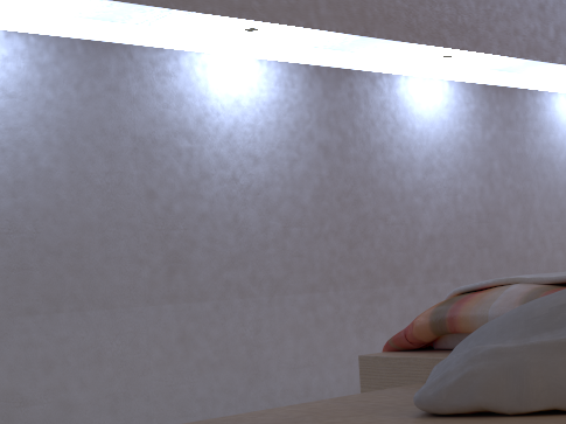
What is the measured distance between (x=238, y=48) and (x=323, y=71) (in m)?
0.38

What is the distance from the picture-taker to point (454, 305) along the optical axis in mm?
2244

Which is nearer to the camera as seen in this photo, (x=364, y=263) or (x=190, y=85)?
(x=190, y=85)

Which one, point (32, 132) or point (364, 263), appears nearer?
point (32, 132)

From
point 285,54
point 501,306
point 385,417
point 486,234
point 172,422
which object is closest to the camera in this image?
point 385,417

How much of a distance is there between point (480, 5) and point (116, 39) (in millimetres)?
1510

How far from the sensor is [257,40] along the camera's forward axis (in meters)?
3.67

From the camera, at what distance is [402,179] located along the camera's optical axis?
4041 mm

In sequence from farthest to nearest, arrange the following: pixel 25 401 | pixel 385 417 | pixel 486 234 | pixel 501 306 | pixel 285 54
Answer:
pixel 486 234 > pixel 285 54 > pixel 25 401 > pixel 501 306 > pixel 385 417

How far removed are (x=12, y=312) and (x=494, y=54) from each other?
2129 mm

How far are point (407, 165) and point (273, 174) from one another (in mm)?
661

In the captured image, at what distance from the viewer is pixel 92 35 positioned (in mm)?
3295

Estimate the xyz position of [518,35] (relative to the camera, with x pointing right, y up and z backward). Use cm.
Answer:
(96, 72, -420)

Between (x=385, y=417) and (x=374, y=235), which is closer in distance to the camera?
(x=385, y=417)

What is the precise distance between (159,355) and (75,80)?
0.89 metres

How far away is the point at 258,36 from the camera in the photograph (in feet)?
11.9

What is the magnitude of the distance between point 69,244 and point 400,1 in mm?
1510

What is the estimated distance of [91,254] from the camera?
3.22m

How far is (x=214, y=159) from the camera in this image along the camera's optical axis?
139 inches

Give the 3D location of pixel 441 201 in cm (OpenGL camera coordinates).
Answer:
(64, 4, -417)

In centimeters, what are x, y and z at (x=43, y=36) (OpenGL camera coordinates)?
(-70, 52, -320)

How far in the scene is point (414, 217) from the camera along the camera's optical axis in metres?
4.07

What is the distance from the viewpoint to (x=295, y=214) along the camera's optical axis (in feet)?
12.2
